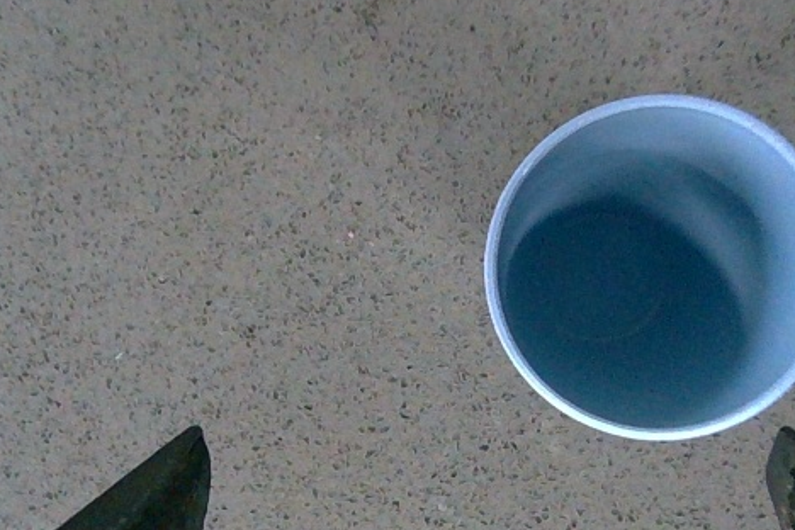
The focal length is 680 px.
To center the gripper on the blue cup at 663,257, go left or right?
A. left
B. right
B
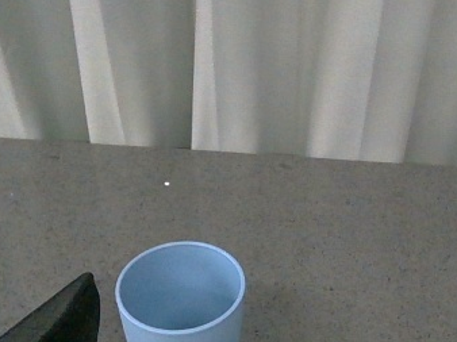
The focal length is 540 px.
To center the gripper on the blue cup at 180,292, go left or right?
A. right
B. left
B
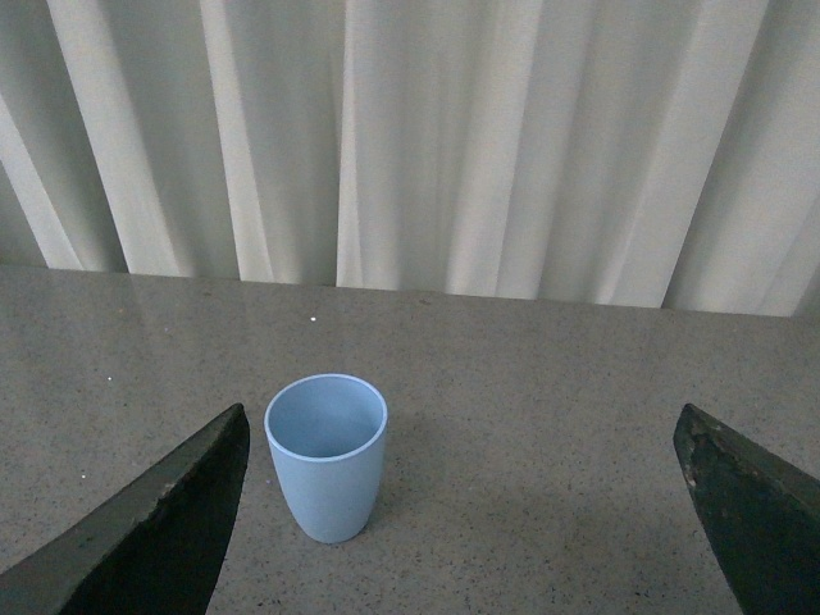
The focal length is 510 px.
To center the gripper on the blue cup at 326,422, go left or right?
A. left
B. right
A
